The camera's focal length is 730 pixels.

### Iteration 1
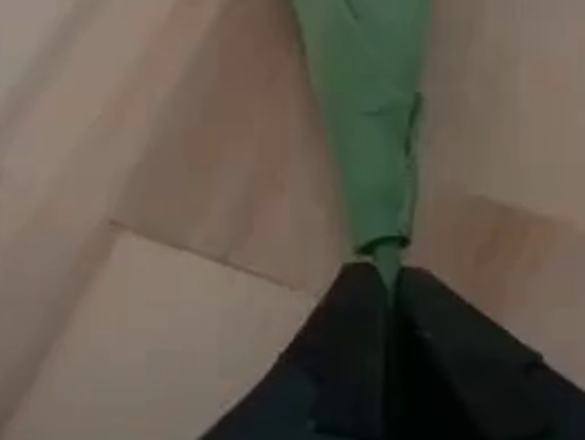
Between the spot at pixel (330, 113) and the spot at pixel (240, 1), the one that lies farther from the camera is the spot at pixel (240, 1).
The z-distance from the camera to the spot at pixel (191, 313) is 11 cm.
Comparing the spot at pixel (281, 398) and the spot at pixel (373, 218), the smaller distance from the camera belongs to the spot at pixel (281, 398).
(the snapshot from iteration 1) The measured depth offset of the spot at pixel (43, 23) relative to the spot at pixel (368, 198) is 3 cm.

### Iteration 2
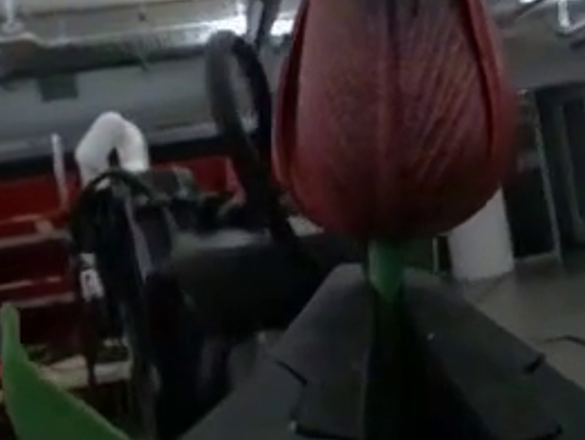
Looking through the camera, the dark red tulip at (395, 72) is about 9 cm away.
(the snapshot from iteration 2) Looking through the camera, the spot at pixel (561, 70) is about 558 cm away.
